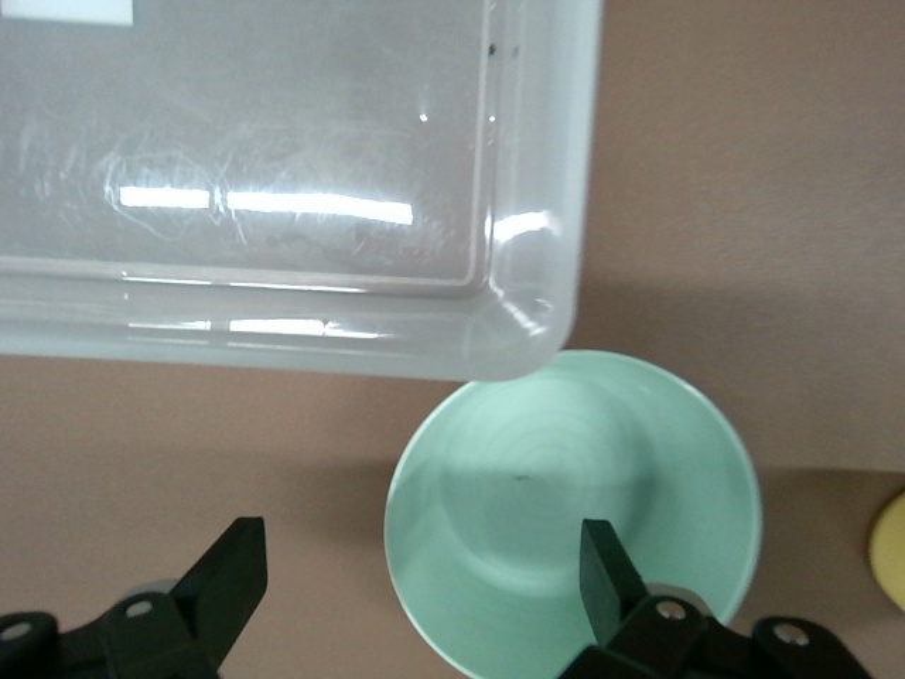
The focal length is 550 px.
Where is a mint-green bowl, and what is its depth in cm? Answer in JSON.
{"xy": [601, 434], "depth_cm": 21.5}
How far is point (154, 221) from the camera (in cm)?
20.7
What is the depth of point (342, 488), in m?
0.219
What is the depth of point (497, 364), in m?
0.117
